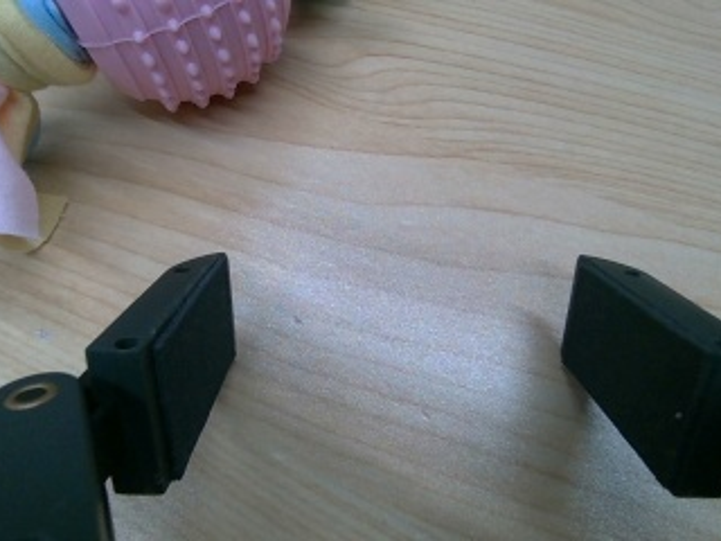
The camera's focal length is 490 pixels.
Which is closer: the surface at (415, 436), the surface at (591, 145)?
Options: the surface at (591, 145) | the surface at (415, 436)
the surface at (415, 436)
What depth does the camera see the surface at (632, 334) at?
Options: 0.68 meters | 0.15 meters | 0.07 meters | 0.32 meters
0.07 meters
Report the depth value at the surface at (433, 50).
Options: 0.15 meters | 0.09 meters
0.15 meters
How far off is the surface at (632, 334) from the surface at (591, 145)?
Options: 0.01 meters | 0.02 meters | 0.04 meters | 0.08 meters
0.08 meters
